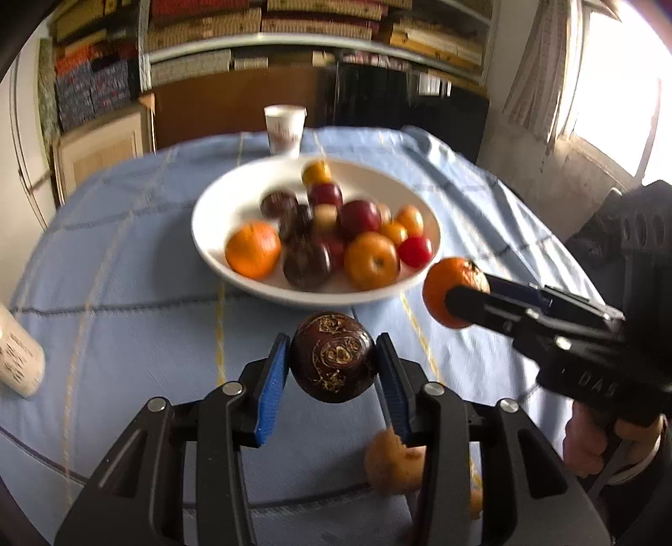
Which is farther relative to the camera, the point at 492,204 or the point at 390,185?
the point at 492,204

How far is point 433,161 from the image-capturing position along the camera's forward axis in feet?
1.540

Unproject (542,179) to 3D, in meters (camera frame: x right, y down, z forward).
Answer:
(1.184, -0.551, 1.023)

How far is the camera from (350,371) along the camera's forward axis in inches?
4.07

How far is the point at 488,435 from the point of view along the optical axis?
0.060m

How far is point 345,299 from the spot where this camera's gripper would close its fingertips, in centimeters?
4.5

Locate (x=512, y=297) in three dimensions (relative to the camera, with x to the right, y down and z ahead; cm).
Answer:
(11.9, 1.3, 14.0)

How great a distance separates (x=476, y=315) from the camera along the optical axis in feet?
0.384

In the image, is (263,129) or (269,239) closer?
(269,239)

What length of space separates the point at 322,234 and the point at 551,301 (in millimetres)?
191

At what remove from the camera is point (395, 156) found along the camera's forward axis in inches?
18.65

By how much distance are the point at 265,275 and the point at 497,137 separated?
5.624ft

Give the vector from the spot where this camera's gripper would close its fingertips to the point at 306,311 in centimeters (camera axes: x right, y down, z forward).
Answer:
(-2.1, -0.8, 7.6)

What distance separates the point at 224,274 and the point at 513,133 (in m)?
1.704

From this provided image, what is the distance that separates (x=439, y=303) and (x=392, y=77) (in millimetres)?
1281

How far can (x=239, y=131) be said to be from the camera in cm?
102.3

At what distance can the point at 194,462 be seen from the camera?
4.58 inches

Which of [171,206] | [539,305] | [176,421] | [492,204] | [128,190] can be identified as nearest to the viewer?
[176,421]

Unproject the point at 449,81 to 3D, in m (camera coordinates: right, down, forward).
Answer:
(0.664, -1.109, 1.038)

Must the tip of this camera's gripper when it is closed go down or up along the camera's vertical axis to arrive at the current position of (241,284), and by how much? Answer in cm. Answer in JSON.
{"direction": "up", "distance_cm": 2.9}

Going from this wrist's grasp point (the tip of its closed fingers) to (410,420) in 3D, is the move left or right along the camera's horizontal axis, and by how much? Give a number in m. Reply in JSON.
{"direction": "right", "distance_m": 0.024}

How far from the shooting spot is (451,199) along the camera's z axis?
1.225ft

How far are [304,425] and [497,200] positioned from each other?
46.6 centimetres

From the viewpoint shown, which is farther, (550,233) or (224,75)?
(224,75)

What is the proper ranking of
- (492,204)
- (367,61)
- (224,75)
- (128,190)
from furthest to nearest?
(367,61)
(224,75)
(492,204)
(128,190)

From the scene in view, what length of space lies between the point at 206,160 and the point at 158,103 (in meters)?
0.899

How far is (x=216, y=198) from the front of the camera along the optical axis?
0.256 m
